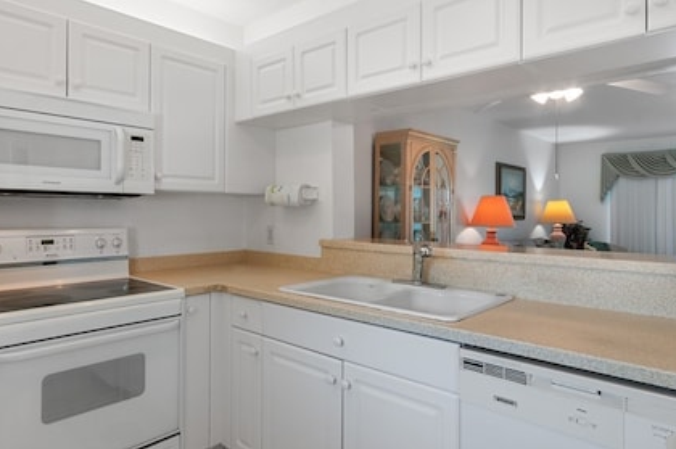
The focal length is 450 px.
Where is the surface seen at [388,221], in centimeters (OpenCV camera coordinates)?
(34, -3, 314)

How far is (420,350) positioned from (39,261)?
175 centimetres

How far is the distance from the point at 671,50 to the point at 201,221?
95.0 inches

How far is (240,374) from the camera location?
212 centimetres

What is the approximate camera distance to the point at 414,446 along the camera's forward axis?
1.53 meters

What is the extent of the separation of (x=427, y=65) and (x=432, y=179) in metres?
1.68

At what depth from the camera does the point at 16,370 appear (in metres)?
1.50

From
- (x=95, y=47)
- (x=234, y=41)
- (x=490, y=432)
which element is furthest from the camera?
(x=234, y=41)

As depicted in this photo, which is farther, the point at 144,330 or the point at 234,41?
the point at 234,41

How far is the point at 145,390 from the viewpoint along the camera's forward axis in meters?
1.87

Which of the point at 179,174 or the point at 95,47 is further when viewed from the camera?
the point at 179,174

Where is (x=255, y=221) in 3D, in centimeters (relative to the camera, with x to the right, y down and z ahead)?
(-57, -3, 304)

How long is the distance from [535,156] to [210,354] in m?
3.72

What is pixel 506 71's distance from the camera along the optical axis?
172cm

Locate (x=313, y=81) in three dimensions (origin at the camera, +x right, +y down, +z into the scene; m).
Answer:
(-0.13, -0.73, 2.25)

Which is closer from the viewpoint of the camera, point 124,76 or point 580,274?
point 580,274

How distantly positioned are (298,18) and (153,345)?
2041mm

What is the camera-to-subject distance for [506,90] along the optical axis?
1984mm

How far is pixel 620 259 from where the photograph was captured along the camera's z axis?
172 cm

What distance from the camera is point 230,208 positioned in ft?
9.83

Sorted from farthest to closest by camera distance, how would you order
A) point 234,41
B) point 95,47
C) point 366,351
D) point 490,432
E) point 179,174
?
1. point 234,41
2. point 179,174
3. point 95,47
4. point 366,351
5. point 490,432

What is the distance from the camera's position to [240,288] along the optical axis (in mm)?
2072

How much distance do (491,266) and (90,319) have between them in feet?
5.36
